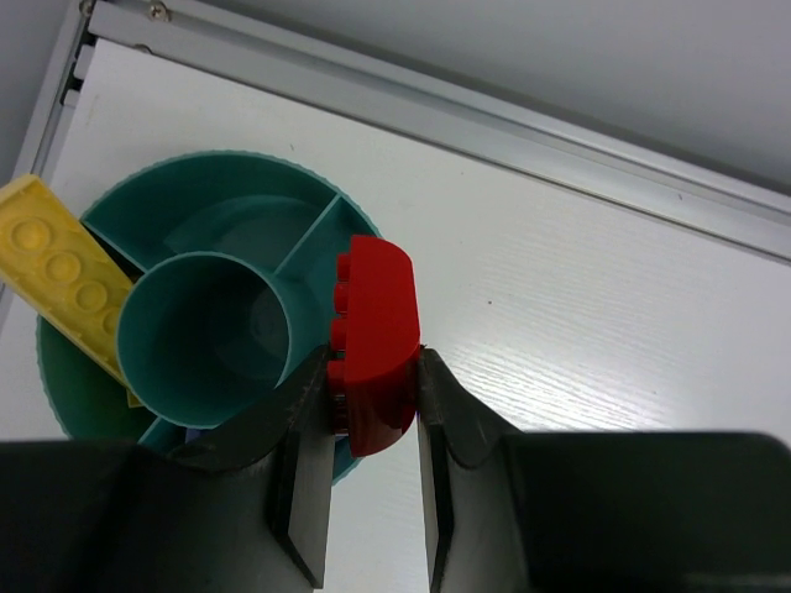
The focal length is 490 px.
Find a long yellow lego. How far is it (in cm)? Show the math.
Location: (53, 264)
Edges: (36, 309), (102, 250)
Span in the image = sqrt((102 - 36)^2 + (309 - 250)^2) = 89 px
Physical span: about 3.2 cm
Distance from the camera = focal length * physical span / span in the image = 490 * 3.2 / 89 = 17.6 cm
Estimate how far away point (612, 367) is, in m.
0.299
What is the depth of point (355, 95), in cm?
30.6
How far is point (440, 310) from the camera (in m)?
0.293
